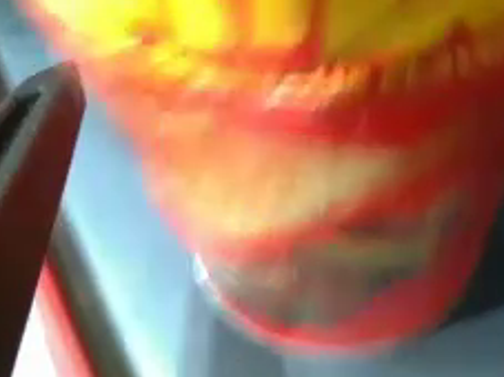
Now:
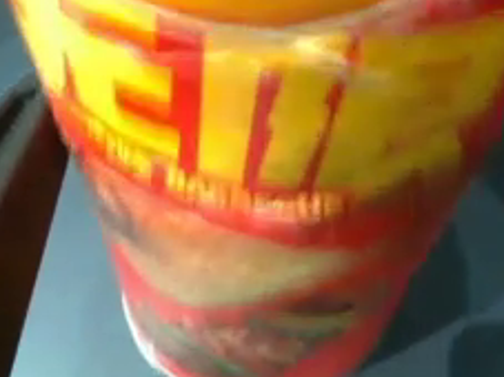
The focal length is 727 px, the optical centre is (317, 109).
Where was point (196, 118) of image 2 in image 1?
moved
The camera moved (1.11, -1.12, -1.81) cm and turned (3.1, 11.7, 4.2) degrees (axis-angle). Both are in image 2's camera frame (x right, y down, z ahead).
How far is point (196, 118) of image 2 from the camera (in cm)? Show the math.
Match in image 1: it moved, so can't triangulate
Depth by eye ≈ 7.3 cm
